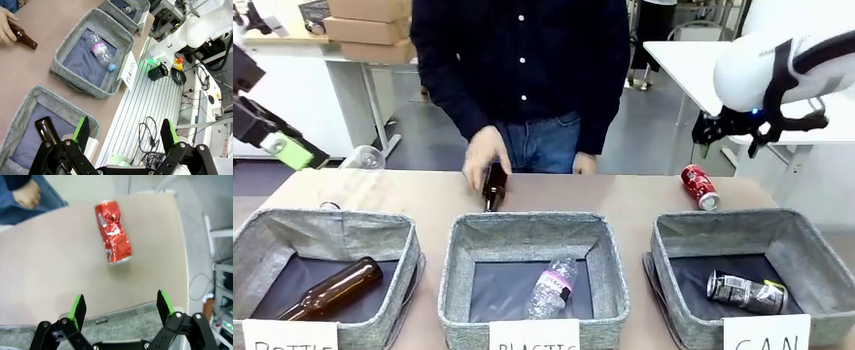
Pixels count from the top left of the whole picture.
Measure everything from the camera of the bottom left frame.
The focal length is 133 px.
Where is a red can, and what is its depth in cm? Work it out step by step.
Location: (112, 237)
Opposite edges: (101, 235), (123, 229)
Span in pixels = √((123 - 101)² + (235 - 229)²) = 23 px
True span ≈ 4.8 cm
Distance = focal length · true span / span in pixels = 133 · 4.8 / 23 = 27.8 cm
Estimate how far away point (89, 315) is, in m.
0.32
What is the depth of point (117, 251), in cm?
25.8
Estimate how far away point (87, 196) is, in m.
1.08
